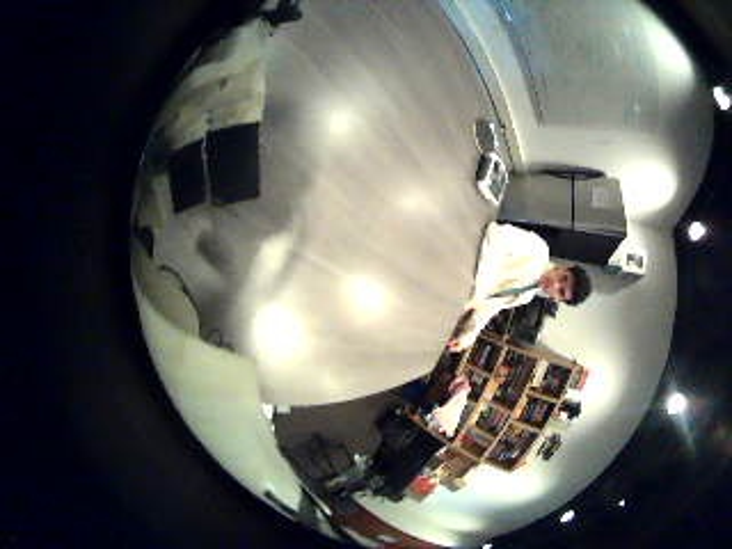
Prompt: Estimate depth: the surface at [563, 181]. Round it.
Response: Maybe 160 cm.

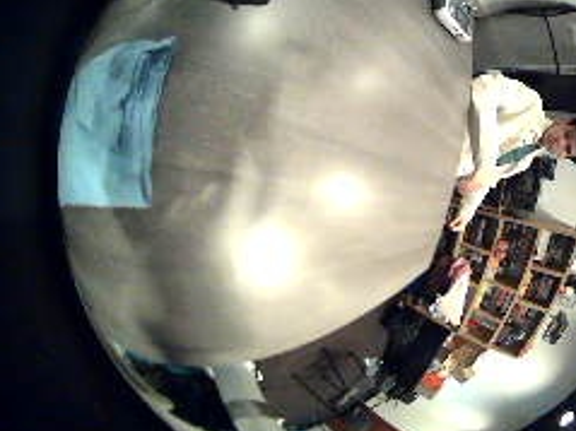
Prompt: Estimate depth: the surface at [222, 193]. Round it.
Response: Maybe 21 cm.

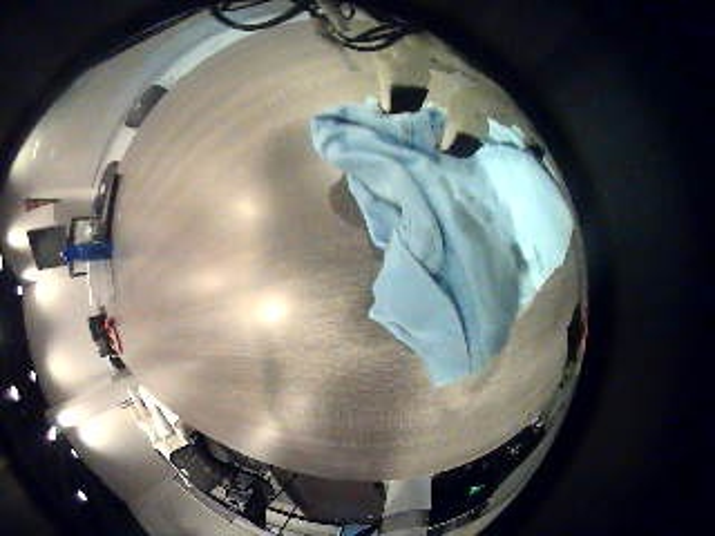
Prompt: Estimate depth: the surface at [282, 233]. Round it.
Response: Maybe 14 cm.

